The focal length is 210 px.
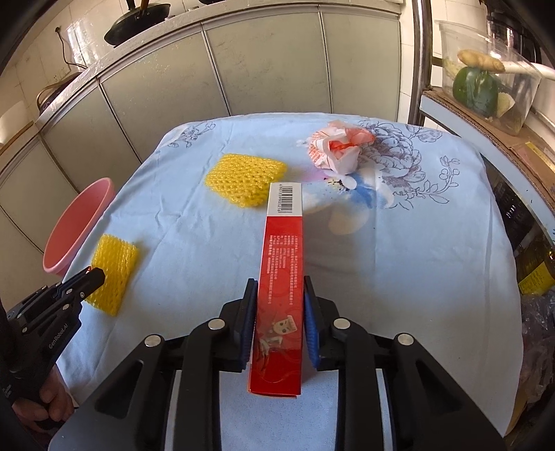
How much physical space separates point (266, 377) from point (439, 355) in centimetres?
11.6

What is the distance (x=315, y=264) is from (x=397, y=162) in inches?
6.31

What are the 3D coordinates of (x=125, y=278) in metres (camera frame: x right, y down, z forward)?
(-0.153, 0.050, 0.170)

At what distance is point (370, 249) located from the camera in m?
0.157

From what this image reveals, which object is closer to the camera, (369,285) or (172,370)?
(172,370)

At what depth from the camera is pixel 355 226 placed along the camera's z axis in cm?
17.3

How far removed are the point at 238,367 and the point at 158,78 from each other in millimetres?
800

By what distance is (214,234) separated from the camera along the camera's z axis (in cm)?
19.2

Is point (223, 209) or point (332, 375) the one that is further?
point (223, 209)

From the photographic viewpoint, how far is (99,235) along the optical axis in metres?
0.222

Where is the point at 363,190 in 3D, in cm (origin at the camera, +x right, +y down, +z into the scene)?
(8.3, -3.7, 19.5)

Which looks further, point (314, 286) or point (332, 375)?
point (314, 286)

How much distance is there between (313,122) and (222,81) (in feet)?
1.737

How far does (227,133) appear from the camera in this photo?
0.987 feet

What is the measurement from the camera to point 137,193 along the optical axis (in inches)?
10.34

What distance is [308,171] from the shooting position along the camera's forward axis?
0.224 m

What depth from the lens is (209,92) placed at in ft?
1.974
